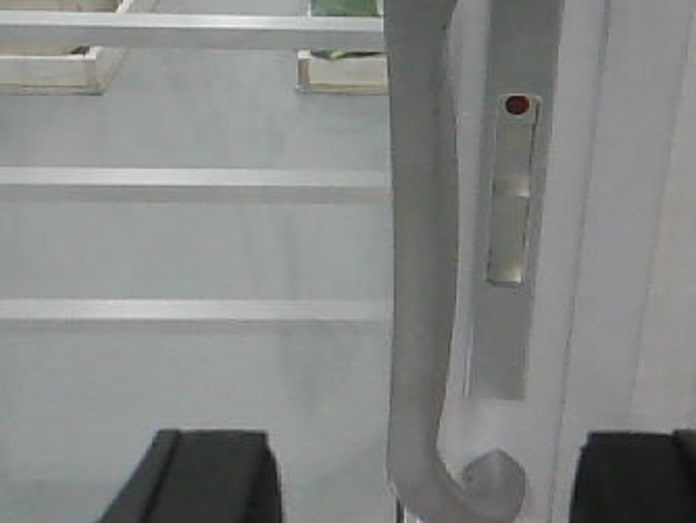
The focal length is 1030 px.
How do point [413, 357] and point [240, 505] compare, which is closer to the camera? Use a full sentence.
Of the two, point [413, 357] and point [240, 505], the one nearest the camera is point [240, 505].
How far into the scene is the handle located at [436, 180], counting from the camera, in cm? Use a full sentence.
Judging by eye, the handle located at [436, 180] is 35.0cm from the camera.
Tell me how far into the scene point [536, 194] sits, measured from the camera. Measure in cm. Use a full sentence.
The distance between the camera and point [536, 194] comes out to 39.4cm.
